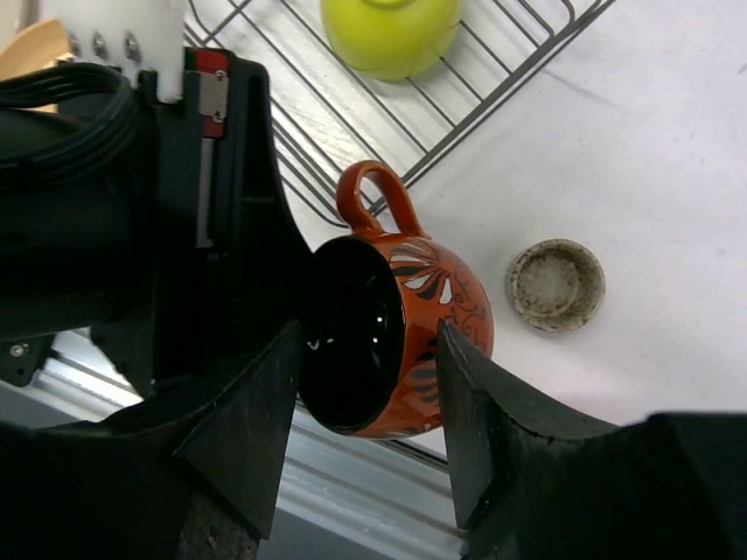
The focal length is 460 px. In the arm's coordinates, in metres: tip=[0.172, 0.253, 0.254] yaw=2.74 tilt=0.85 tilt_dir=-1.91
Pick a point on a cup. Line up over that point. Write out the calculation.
Cup: at (358, 306)
Spot straight below the gripper: (374, 323)
Offset right in the picture ≈ -0.007 m
Offset up in the picture ≈ 0.007 m
Picture right, in the arm's axes = (cos(yaw), sin(yaw)) = (cos(2.74), sin(2.74)) = (-0.920, 0.391)
Picture up, in the arm's axes = (-sin(yaw), cos(yaw)) = (-0.391, -0.920)
Move = offset right * picture right + offset up * picture up = -0.007 * (-0.920, 0.391) + 0.007 * (-0.391, -0.920) = (0.004, -0.009) m
New position = tip + move = (0.172, 0.253) + (0.004, -0.009) = (0.176, 0.244) m
Length of the move = sqrt(0.004^2 + (-0.009)^2) = 0.010 m
Already lined up (within 0.02 m)? 0.010 < 0.02, so yes
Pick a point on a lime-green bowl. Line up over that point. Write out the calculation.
Lime-green bowl: at (390, 40)
Spot straight below the gripper: (374, 323)
Offset right in the picture ≈ -0.004 m
Offset up in the picture ≈ 0.183 m
Picture right, in the arm's axes = (cos(yaw), sin(yaw)) = (cos(2.74), sin(2.74)) = (-0.920, 0.391)
Picture up, in the arm's axes = (-sin(yaw), cos(yaw)) = (-0.391, -0.920)
Move = offset right * picture right + offset up * picture up = -0.004 * (-0.920, 0.391) + 0.183 * (-0.391, -0.920) = (-0.068, -0.170) m
New position = tip + move = (0.172, 0.253) + (-0.068, -0.170) = (0.104, 0.083) m
Length of the move = sqrt((-0.068)^2 + (-0.170)^2) = 0.183 m
Already lined up (within 0.02 m)? 0.183 >= 0.02, so no
